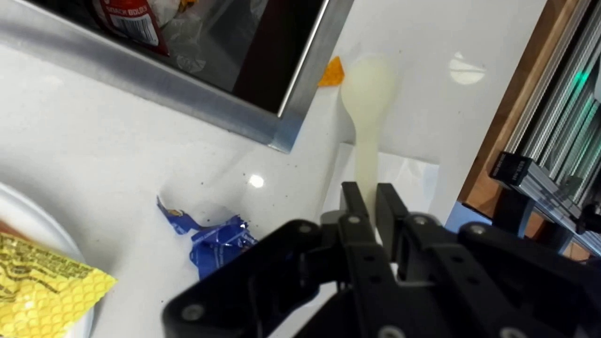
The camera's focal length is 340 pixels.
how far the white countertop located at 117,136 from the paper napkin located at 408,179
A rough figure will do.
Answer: The actual distance between the white countertop located at 117,136 and the paper napkin located at 408,179 is close to 21 centimeters.
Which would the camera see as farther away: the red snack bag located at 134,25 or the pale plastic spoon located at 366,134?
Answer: Of the red snack bag located at 134,25 and the pale plastic spoon located at 366,134, the one sitting further away is the red snack bag.
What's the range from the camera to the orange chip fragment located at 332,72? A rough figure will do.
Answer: In camera coordinates, the orange chip fragment located at 332,72 has a depth of 21 centimeters.
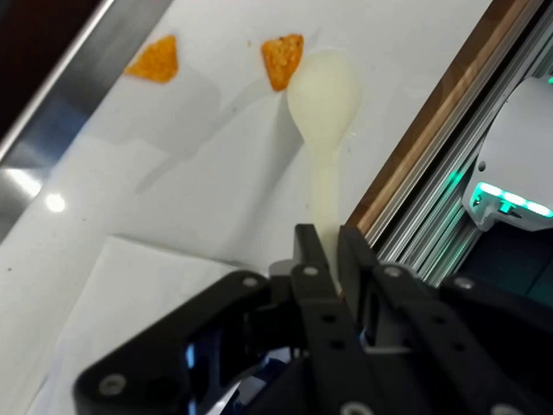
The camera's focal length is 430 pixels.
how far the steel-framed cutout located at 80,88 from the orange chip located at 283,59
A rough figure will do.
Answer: The actual distance between the steel-framed cutout located at 80,88 and the orange chip located at 283,59 is close to 10 centimeters.
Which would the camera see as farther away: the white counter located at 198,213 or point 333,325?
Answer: Of the white counter located at 198,213 and point 333,325, the one sitting further away is the white counter located at 198,213.
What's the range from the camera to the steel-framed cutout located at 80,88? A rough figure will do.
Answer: In camera coordinates, the steel-framed cutout located at 80,88 has a depth of 14 centimeters.
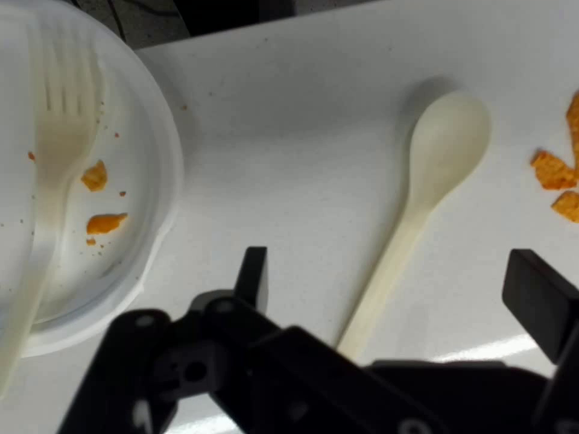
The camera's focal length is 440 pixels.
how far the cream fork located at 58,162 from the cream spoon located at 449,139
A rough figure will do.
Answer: The actual distance between the cream fork located at 58,162 and the cream spoon located at 449,139 is close to 18 centimeters.
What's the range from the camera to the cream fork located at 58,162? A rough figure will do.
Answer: In camera coordinates, the cream fork located at 58,162 has a depth of 20 centimeters.
